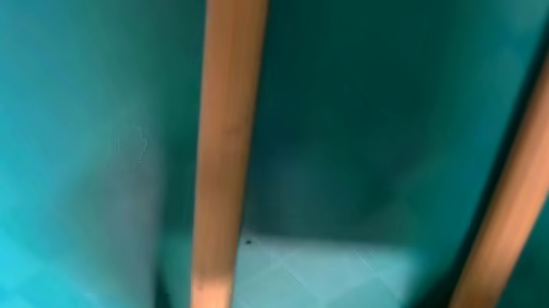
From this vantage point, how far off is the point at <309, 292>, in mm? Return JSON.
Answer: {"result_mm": 86}
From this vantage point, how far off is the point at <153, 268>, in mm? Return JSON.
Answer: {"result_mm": 85}
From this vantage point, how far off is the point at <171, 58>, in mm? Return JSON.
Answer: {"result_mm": 67}
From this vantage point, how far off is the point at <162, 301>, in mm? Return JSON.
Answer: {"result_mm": 89}
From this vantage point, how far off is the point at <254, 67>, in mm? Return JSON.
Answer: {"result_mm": 64}
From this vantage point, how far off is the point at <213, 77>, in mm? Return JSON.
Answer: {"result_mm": 64}
